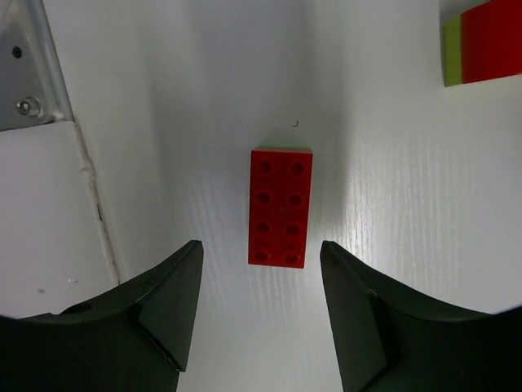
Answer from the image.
The physical length of the red lego at pixel (280, 207) comes to roughly 2.5 inches.
Between the red lego at pixel (280, 207) and the metal base plate at pixel (24, 65), the distance is 6.6 inches.
The red lego at pixel (280, 207) is roughly 1.2 inches across.
